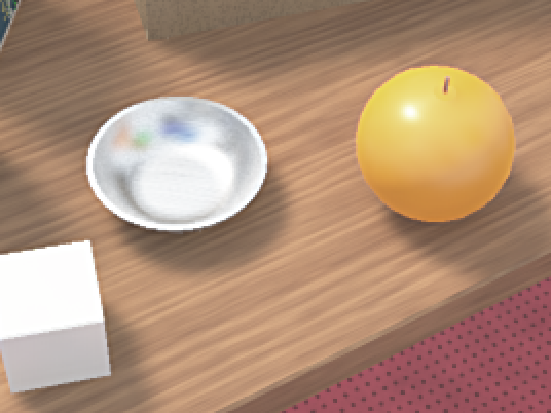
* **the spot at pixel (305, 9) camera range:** 76.3 cm
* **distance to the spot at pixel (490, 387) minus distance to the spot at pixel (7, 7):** 82.1 cm
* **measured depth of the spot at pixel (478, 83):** 62.5 cm
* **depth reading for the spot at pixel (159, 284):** 62.5 cm
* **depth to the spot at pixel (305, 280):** 63.0 cm
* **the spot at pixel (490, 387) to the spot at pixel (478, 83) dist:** 99.2 cm
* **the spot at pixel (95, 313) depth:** 55.4 cm
